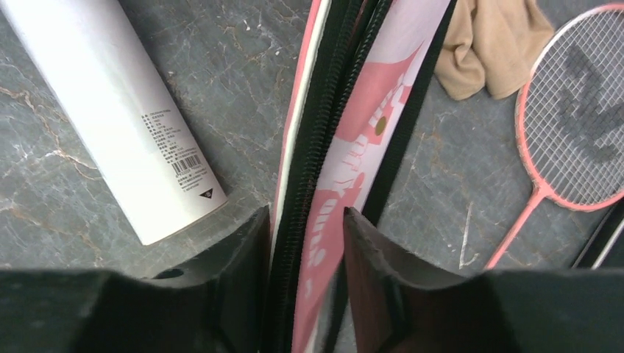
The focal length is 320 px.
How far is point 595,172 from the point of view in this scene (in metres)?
0.358

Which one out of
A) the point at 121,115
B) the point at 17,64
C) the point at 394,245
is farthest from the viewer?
the point at 17,64

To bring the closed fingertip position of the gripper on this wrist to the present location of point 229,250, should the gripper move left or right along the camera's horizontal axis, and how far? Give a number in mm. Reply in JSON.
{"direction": "left", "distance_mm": 22}

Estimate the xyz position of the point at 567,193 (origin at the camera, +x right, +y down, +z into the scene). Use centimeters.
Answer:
(28.5, 1.7, 34.9)

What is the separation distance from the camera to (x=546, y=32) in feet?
1.036

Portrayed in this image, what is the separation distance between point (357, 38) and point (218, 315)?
10.3cm

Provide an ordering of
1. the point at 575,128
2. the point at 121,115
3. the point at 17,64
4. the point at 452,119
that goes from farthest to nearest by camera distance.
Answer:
the point at 575,128 → the point at 452,119 → the point at 17,64 → the point at 121,115

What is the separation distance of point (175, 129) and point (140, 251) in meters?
0.113

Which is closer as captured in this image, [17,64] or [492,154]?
[17,64]

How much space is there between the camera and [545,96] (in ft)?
1.109

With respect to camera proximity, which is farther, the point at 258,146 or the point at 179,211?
the point at 258,146

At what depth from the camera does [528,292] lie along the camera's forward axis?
3.3cm

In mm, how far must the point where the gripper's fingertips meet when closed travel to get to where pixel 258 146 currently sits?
140

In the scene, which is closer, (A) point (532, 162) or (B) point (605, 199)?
(A) point (532, 162)

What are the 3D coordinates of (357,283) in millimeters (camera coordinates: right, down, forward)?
(15, 33, 98)

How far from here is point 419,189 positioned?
31.1 cm

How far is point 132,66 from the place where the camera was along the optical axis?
0.205 m

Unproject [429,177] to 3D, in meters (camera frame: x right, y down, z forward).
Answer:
(0.117, 0.000, 0.314)

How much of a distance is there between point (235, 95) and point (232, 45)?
0.139ft

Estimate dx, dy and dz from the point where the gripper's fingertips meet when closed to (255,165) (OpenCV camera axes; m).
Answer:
(-0.046, -0.027, 0.126)

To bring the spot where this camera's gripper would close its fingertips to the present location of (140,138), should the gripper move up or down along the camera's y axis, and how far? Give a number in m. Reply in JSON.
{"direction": "up", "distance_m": 0.041}

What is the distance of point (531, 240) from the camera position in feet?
1.129

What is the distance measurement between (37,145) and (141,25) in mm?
121

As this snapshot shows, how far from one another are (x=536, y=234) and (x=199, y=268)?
38.5cm

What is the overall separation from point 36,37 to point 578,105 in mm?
489

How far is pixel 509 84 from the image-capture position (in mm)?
301

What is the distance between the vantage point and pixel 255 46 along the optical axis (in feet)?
0.896
